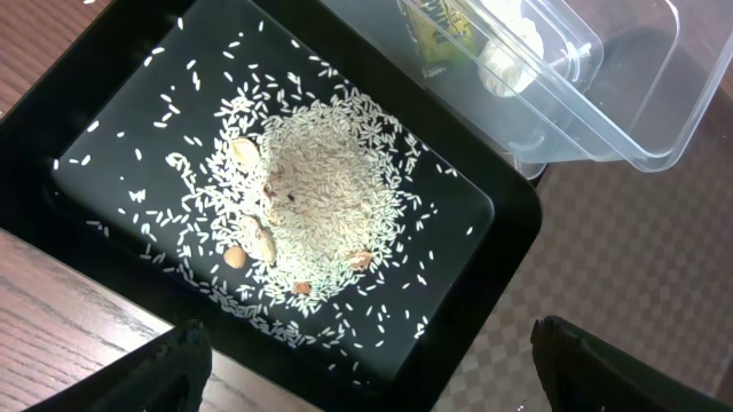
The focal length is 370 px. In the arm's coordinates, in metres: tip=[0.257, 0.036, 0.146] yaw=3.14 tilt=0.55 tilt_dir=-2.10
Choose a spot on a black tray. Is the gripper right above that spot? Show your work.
Black tray: pixel (408, 371)
Spot straight below the gripper: (298, 260)
Offset right in the picture ≈ 0.075 m
Offset up in the picture ≈ -0.079 m
Picture right, in the arm's axes = (cos(yaw), sin(yaw)) = (cos(3.14), sin(3.14)) = (-1.000, 0.002)
Picture up, in the arm's axes = (-sin(yaw), cos(yaw)) = (-0.002, -1.000)
Move = offset right × picture right + offset up × picture up = 0.075 × (-1.000, 0.002) + (-0.079) × (-0.002, -1.000) = (-0.075, 0.079) m
Goal = tip + move = (0.257, 0.036) + (-0.075, 0.079) = (0.182, 0.115) m
Length of the move = √((-0.075)² + 0.079²) = 0.109 m
Lined up (within 0.02 m)? 0.109 ≥ 0.02, so no
